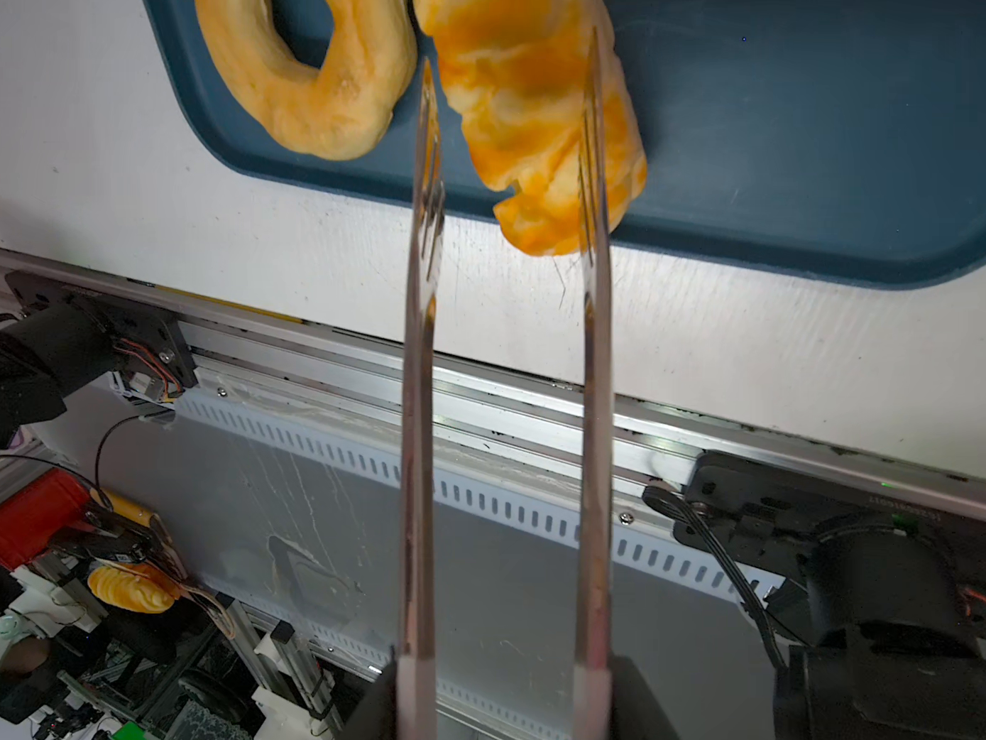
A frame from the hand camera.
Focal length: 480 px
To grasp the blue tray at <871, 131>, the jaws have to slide right.
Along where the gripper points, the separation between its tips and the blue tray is 13.5 centimetres.
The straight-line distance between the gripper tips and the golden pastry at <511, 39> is 17.6 centimetres.
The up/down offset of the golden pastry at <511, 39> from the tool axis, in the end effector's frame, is 12.1 centimetres up.
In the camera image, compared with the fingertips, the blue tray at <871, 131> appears higher.
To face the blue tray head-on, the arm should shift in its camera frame up.
